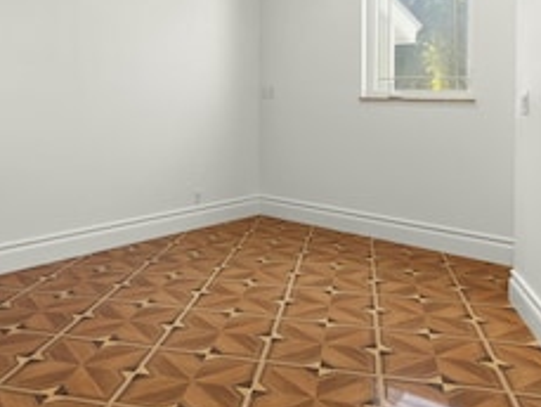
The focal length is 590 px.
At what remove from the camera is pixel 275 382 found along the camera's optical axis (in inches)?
101

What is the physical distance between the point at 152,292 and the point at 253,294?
60cm

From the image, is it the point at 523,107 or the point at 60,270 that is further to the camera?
the point at 60,270

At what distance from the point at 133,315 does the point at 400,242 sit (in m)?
2.42

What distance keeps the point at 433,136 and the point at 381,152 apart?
47cm

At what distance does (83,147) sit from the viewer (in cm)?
417

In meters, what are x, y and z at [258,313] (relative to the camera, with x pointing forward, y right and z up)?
(3.32, -0.08, -0.55)

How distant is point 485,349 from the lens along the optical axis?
2.98 m

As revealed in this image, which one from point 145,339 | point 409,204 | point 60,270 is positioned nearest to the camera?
point 145,339

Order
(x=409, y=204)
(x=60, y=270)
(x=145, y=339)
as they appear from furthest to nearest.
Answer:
(x=409, y=204) > (x=60, y=270) > (x=145, y=339)

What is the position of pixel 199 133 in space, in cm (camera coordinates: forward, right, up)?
(506, -64, 64)

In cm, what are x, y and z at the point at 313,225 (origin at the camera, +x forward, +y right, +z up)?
(539, 35, -15)

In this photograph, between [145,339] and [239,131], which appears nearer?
[145,339]

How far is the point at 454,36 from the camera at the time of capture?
4431 millimetres

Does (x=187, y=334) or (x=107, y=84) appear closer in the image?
(x=187, y=334)

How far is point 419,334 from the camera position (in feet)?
10.2

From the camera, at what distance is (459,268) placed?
4.23 metres

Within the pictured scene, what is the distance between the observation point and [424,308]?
136 inches

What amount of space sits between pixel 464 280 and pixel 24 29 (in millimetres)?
3293

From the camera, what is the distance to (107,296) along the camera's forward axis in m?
3.48

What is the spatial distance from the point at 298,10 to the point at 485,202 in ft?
7.46

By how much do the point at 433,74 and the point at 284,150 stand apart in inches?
60.6

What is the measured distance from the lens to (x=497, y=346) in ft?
9.86
